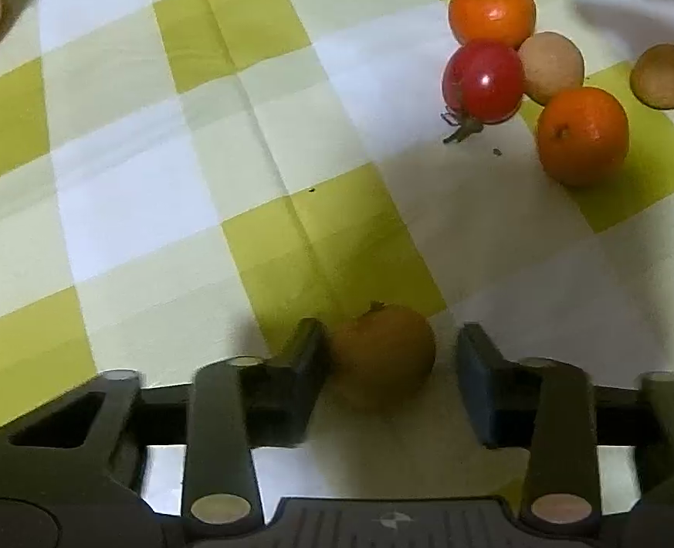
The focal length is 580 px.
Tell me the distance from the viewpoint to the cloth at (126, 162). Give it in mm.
203
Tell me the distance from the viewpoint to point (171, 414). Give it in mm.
98
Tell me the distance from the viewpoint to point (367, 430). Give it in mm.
168
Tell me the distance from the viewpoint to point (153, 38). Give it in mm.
221
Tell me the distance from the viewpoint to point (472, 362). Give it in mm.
123
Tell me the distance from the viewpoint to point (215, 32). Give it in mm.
220
